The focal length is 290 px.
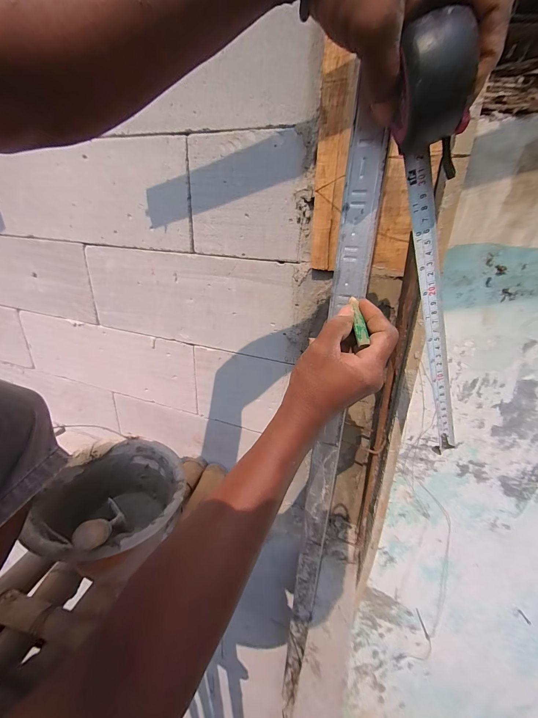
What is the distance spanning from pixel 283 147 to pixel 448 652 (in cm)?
146.6

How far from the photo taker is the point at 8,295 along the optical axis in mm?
843

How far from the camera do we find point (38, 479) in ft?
1.092

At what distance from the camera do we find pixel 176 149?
1.731ft

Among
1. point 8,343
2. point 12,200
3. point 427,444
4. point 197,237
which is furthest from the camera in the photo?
point 8,343

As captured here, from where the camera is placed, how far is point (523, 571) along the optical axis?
27.74 inches

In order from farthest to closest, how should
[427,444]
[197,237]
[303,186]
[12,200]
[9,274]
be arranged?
[9,274]
[12,200]
[427,444]
[197,237]
[303,186]

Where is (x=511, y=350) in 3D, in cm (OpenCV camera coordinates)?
(44.4, -1.6, 52.6)

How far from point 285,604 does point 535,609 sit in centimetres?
64.5

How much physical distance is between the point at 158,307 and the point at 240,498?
0.548 meters

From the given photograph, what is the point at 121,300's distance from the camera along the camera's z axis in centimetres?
70.7

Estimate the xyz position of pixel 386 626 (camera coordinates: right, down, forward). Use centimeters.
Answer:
(39.7, 90.0, 97.0)

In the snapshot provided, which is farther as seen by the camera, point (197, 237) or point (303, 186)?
point (197, 237)

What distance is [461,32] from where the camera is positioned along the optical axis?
168 millimetres

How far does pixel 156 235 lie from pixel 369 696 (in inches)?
72.67

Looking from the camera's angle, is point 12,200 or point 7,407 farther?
point 12,200

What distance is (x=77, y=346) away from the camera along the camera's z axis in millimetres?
825

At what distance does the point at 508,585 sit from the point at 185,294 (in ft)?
3.517

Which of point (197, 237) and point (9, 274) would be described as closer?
point (197, 237)

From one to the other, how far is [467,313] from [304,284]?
0.991 feet

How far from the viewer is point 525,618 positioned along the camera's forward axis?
2.425ft

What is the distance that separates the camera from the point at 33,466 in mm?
331

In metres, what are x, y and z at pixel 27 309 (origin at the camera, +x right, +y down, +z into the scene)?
(-0.705, -0.145, 0.840)
